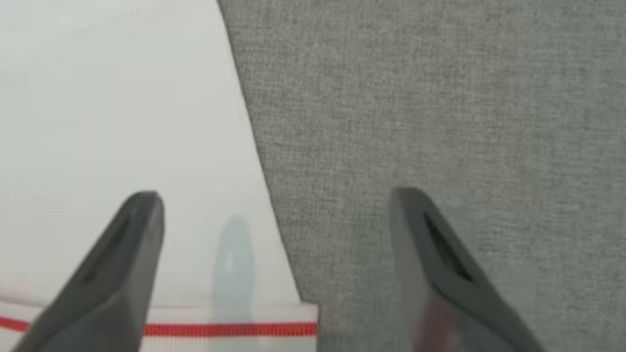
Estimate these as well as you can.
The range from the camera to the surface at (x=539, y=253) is 0.16 m.
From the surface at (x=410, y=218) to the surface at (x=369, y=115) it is 0.07 m.
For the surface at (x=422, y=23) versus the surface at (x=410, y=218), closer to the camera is the surface at (x=410, y=218).
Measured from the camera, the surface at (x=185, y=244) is 0.16 m away.
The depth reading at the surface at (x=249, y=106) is 0.17 m.
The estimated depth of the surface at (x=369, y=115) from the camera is 0.17 m.
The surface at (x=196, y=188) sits 0.16 m from the camera.
